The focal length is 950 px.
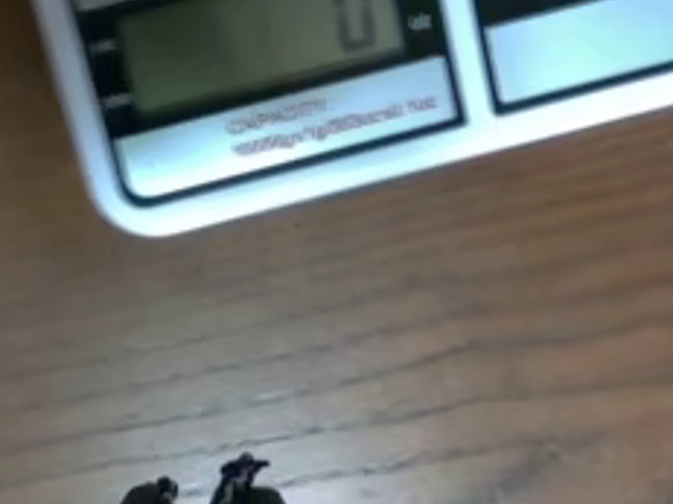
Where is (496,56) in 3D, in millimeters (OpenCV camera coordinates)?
(30, -38, 185)

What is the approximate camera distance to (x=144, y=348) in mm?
196

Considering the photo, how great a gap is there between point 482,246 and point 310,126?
4.9 cm

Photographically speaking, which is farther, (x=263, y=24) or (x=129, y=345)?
(x=129, y=345)

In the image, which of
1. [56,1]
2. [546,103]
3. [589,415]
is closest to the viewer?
[56,1]

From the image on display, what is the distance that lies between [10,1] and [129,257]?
5.8 cm

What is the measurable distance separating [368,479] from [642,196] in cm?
8.4

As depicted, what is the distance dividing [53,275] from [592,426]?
0.392 ft

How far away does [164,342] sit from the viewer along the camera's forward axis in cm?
19.7

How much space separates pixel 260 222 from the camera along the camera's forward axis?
0.198 metres

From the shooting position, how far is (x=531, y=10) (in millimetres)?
185

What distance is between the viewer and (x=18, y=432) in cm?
19.4

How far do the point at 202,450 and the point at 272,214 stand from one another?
0.052m

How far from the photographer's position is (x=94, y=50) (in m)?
0.170

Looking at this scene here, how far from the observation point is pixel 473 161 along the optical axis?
204mm

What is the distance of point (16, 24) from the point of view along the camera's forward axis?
0.607 ft

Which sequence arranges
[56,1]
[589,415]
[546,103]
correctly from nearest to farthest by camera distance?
[56,1] < [546,103] < [589,415]

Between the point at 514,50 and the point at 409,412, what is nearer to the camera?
the point at 514,50

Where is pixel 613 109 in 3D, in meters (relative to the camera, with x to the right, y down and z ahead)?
(0.053, -0.028, 0.193)

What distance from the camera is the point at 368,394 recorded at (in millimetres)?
205

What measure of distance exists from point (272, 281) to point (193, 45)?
0.174ft

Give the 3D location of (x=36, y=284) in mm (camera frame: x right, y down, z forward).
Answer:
(-63, 7, 191)

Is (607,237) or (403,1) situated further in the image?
(607,237)
